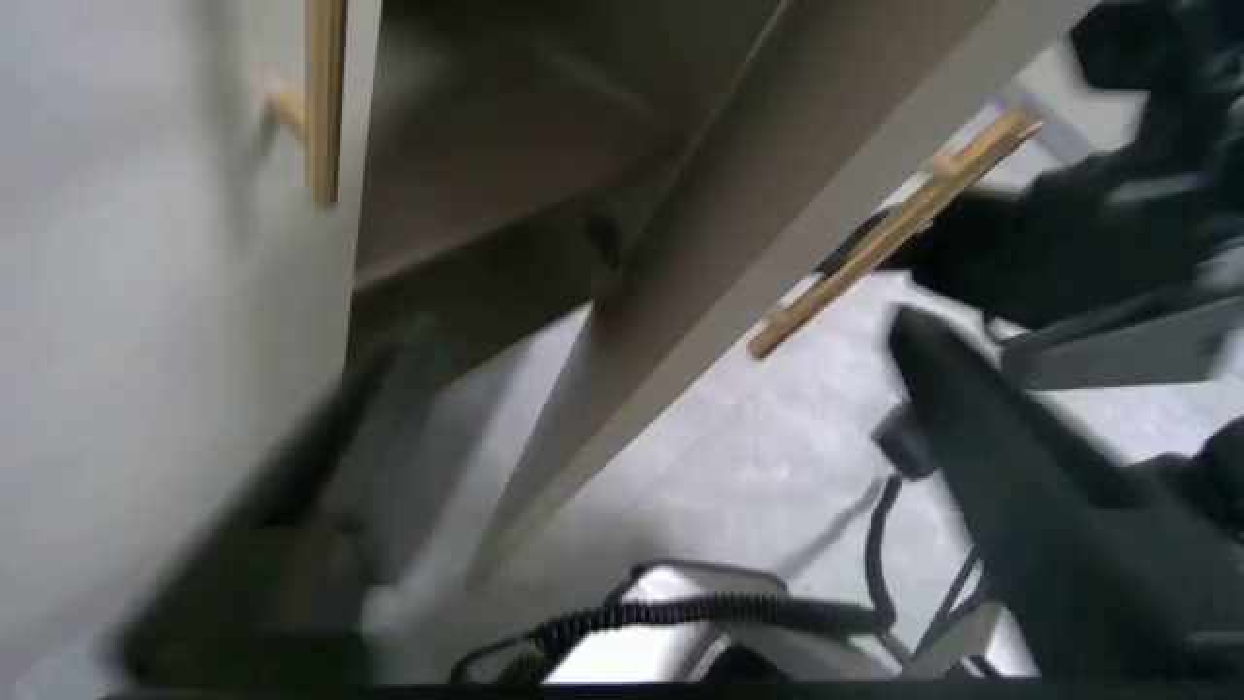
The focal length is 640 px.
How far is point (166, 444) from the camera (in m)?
0.359
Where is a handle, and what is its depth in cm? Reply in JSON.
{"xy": [308, 115], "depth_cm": 23.0}
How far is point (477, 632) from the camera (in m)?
0.696
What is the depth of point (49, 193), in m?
0.189
